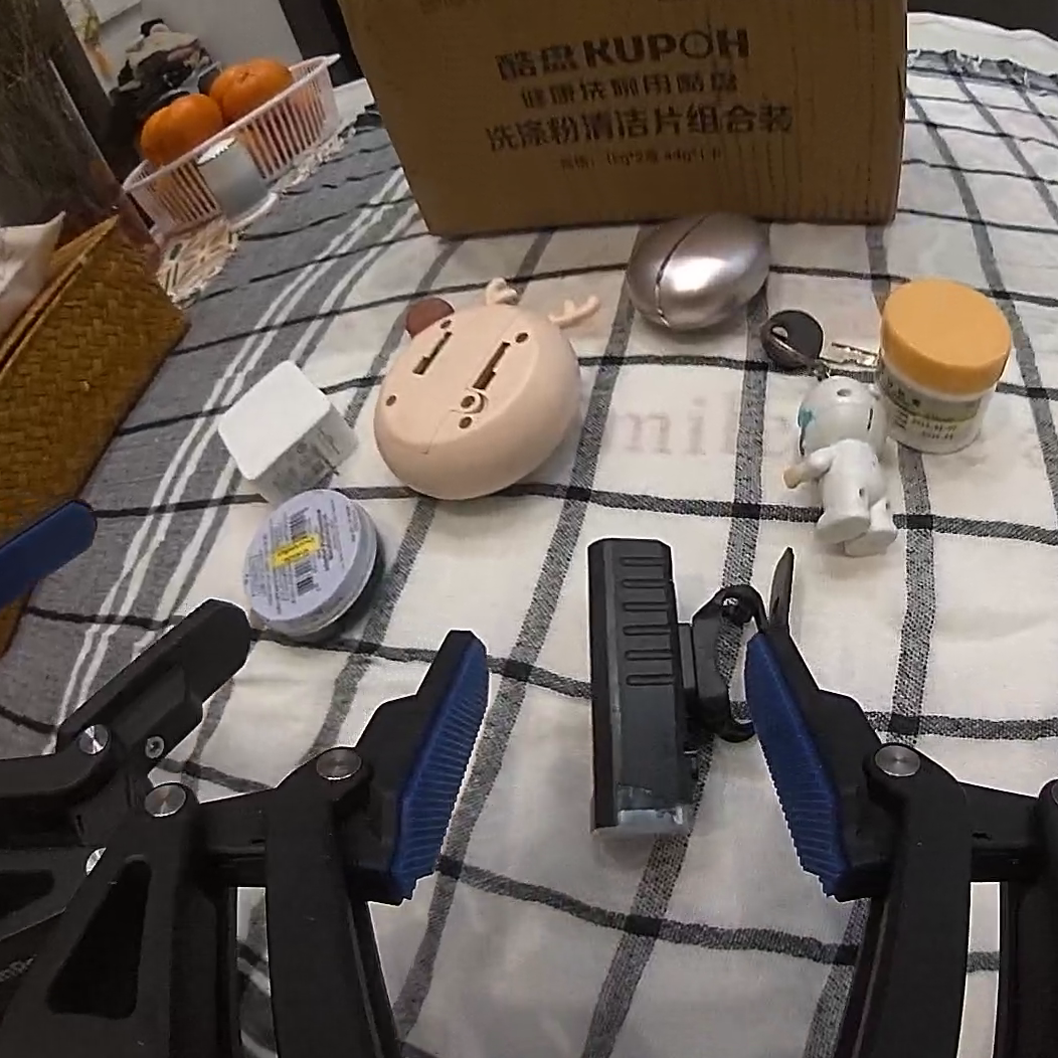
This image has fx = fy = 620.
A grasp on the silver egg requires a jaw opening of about 2.1 inches.
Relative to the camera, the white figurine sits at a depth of 6.1 inches.
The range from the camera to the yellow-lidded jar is 5.8 inches.
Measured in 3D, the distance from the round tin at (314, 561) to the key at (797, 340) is 6.8 inches.
